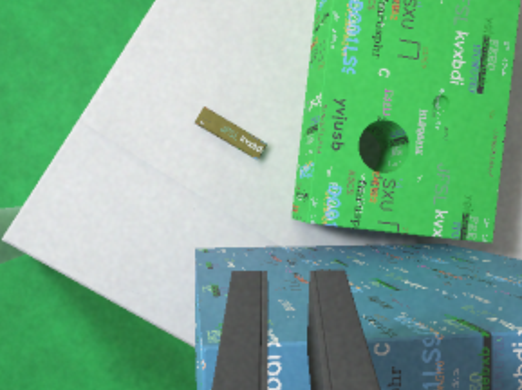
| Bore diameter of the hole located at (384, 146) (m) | 0.034 |
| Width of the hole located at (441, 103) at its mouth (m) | 0.011 |
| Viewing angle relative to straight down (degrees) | 7 |
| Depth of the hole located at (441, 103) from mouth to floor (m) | 0.004 |
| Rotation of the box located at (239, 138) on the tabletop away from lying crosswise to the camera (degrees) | 30 |
